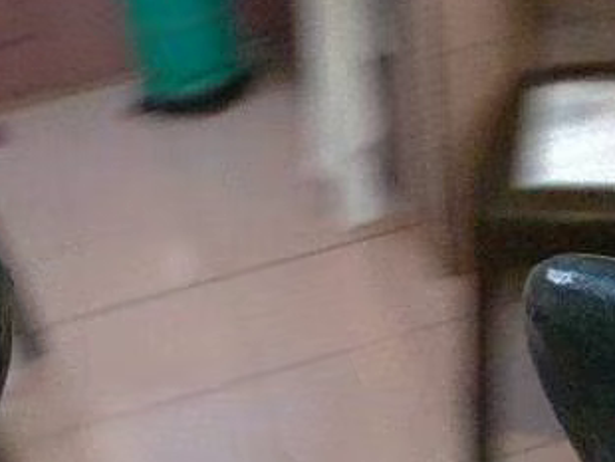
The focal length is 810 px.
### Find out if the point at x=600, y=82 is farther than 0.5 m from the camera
yes

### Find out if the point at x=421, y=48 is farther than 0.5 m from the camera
yes

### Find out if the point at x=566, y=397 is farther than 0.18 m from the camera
no

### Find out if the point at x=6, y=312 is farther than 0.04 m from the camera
yes

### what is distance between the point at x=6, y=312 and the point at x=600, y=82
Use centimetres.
93.4

